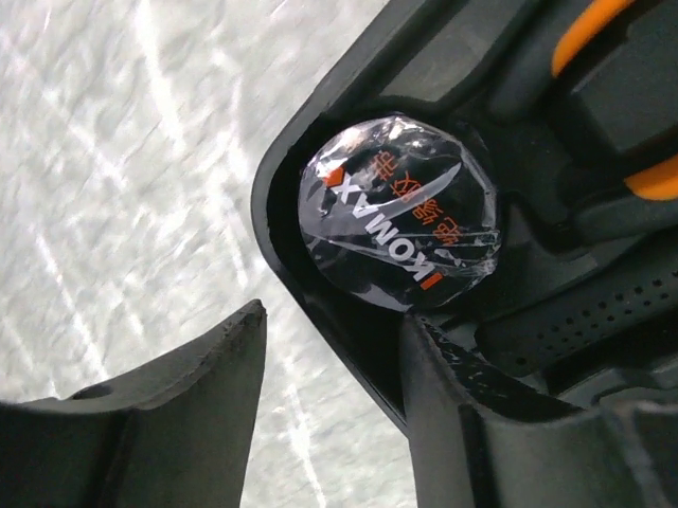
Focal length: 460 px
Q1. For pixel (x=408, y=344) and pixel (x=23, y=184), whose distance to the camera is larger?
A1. pixel (x=23, y=184)

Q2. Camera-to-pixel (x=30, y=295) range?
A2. about 227 mm

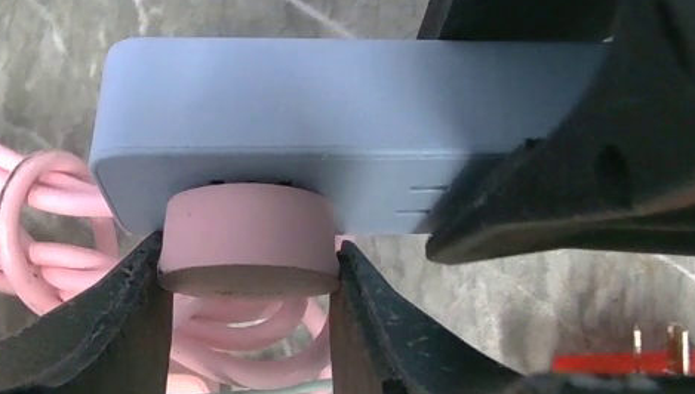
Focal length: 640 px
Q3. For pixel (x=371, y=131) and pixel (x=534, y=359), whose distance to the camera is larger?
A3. pixel (x=534, y=359)

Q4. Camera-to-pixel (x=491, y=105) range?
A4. about 119 mm

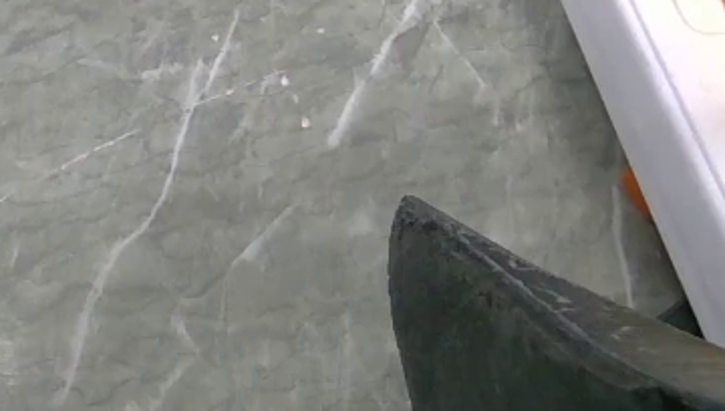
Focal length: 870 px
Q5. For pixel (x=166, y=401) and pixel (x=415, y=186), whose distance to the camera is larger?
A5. pixel (x=415, y=186)

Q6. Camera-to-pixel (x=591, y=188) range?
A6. about 261 mm

